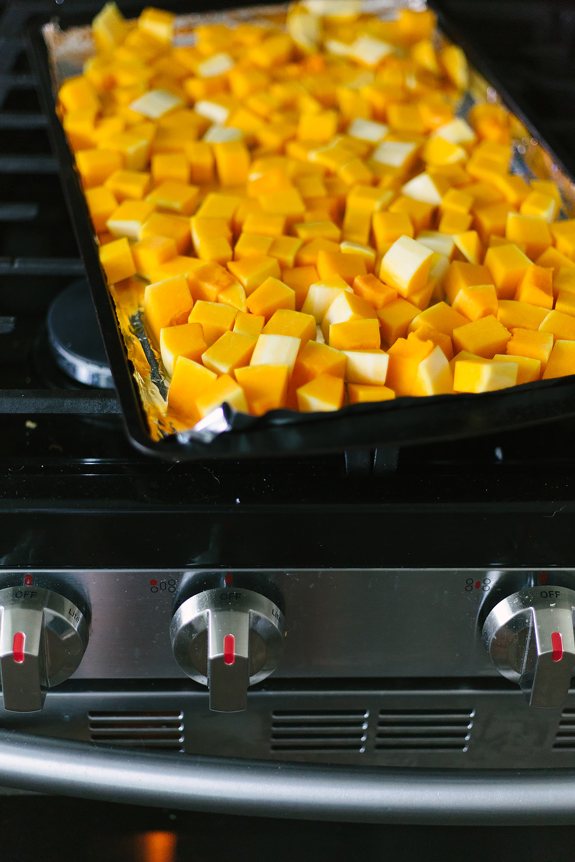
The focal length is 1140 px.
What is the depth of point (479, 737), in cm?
55.9
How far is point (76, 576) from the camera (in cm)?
50.0
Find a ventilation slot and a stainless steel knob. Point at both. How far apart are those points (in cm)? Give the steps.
Ventilation slot: pixel (424, 730), depth ~ 55.7 cm
Stainless steel knob: pixel (227, 642), depth ~ 48.6 cm
Difference across the image ~ 10.8 cm
Depth difference = 55.7 - 48.6 = 7.1 cm
Straight-line distance = sqrt(difference across the image**2 + depth difference**2) = sqrt(10.8**2 + 7.1**2) = 12.9 cm
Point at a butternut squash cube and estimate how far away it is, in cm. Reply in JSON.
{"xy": [167, 304], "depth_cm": 56.8}
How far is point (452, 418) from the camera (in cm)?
48.8
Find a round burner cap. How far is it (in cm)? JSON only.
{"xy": [78, 337], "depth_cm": 59.3}
